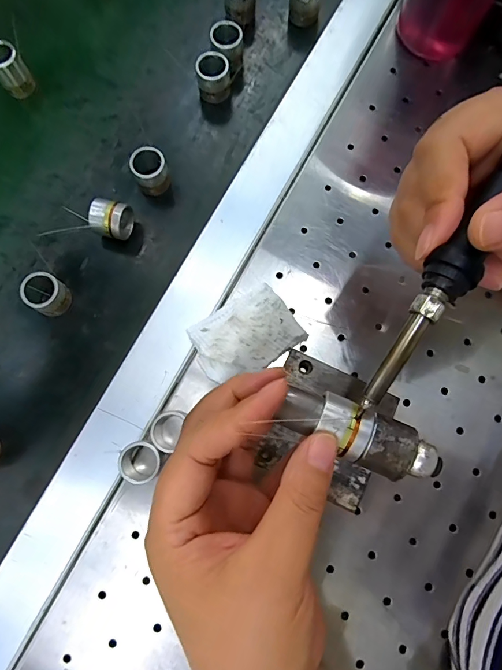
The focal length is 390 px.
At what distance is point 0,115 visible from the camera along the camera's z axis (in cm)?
32.5

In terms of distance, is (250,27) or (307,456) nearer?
(307,456)

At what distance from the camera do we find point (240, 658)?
0.15 meters

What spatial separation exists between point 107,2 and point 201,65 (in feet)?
0.47

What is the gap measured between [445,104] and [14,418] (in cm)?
40.1

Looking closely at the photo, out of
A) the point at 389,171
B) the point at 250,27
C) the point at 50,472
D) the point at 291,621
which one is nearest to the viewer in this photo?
the point at 291,621

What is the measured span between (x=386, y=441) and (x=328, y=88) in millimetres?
283

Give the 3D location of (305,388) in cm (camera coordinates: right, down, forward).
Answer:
(3.6, 3.6, 25.7)

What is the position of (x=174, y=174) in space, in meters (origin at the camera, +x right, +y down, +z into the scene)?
(-0.058, -0.120, 0.307)

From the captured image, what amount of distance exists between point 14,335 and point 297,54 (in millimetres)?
319

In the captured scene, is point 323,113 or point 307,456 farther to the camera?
point 323,113

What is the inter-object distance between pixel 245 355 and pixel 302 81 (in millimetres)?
225

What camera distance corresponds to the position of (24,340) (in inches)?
11.15

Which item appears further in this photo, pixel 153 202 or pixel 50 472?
pixel 153 202

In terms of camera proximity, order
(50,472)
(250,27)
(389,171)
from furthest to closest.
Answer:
1. (250,27)
2. (389,171)
3. (50,472)

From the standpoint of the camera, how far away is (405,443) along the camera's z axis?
0.539 feet

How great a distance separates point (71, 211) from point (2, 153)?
3.14 inches

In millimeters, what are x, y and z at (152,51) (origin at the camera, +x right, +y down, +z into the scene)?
(-82, -235, 343)

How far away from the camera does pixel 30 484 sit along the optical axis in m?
0.26

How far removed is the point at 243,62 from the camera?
0.33 meters

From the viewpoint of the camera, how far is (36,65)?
33.8cm

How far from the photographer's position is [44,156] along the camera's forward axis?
0.32m

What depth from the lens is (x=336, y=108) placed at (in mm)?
317
